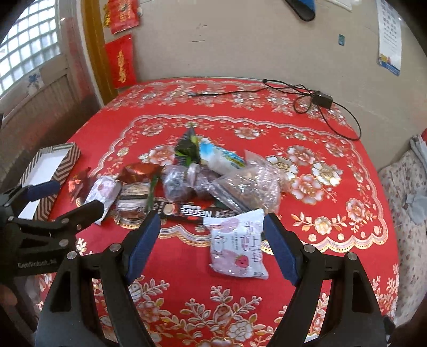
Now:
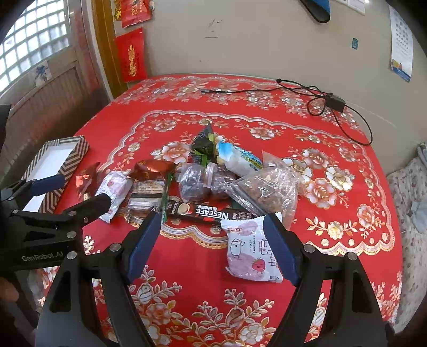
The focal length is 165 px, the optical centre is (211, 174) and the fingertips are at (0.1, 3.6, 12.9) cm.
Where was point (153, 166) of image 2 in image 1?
[140, 169]
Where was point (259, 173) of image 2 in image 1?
[240, 171]
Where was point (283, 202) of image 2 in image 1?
[265, 199]
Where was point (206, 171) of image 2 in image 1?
[188, 171]
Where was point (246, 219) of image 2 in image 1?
[229, 217]
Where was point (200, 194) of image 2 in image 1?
[183, 194]
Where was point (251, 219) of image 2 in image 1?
[234, 216]
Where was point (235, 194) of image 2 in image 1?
[217, 192]
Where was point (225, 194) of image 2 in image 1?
[207, 193]
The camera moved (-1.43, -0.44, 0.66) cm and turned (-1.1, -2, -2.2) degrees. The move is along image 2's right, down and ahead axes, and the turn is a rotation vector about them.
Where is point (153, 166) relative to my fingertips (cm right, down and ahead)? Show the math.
In image 1: (140, 169)
Lens distortion: small
Corrected for the turn = (140, 169) rotated by (1.1, 2, 2.2) degrees = (147, 163)
Shift in x = 147 - 153 = -6 px, too small to triangulate
Estimated depth ~ 21.2 cm
Right of the camera ~ -7.9 cm
Down from the camera ~ -1.0 cm
Offset = (right, down, depth) - fingertips = (-7.9, -1.0, 21.2) - (0.1, 3.6, 12.9) = (-8.0, -4.6, 8.3) cm
Would closing now pinch that exact spot? no
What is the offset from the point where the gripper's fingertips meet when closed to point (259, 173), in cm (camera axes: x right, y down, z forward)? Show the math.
In image 1: (240, 171)
Lens distortion: too large to triangulate
Estimated depth ~ 18.0 cm
Right of the camera ~ 5.4 cm
Down from the camera ~ -0.1 cm
Offset = (right, down, depth) - fingertips = (5.4, -0.1, 18.0) - (0.1, 3.6, 12.9) = (5.3, -3.7, 5.1) cm
Would closing now pinch that exact spot? no
